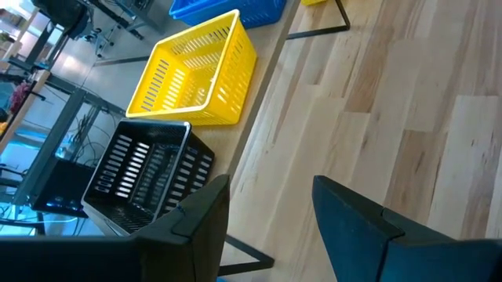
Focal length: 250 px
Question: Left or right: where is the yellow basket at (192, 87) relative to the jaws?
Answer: left

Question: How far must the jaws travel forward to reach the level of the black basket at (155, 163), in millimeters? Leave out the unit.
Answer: 222

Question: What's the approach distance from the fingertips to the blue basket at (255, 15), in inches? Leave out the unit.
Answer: 9.4

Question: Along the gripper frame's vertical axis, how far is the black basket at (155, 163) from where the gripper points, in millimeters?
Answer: down: 90

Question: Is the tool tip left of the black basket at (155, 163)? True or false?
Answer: False.

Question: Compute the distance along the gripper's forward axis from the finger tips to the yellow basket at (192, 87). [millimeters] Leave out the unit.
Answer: 283

